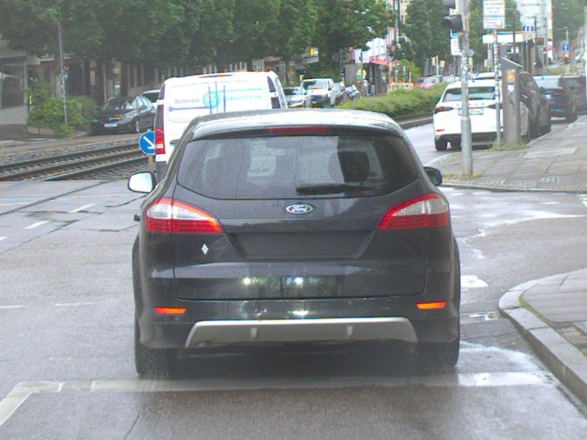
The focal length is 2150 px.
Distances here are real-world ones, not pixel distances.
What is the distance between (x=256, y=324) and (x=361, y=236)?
2.24 feet

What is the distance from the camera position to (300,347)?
10929 mm

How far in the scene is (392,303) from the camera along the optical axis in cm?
1095

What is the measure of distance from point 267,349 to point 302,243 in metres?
0.58

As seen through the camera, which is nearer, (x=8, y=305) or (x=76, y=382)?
(x=76, y=382)

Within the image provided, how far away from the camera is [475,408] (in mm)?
10801

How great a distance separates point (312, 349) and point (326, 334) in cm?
14

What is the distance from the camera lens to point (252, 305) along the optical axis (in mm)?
10815

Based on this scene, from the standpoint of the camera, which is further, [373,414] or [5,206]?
[5,206]

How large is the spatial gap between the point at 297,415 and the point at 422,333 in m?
0.84

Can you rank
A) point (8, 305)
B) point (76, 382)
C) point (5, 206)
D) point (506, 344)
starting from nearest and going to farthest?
point (76, 382), point (506, 344), point (8, 305), point (5, 206)

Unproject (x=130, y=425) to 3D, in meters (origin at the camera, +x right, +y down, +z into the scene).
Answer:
(-0.78, 0.98, 10.39)

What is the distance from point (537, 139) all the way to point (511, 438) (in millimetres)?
32097

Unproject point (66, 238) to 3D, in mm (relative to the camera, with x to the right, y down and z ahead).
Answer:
(-2705, 223, 25606)

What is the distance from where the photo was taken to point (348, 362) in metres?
11.0

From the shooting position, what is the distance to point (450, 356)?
431 inches

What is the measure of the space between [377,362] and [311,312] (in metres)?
0.46

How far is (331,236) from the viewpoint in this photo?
10.9 m

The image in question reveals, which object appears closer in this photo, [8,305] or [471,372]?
[471,372]

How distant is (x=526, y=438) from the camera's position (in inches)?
383

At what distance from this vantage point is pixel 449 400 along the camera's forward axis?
11.0 metres

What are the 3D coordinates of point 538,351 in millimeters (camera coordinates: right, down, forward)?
(1454, 776, 12780)

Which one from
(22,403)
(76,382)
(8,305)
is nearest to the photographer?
(22,403)
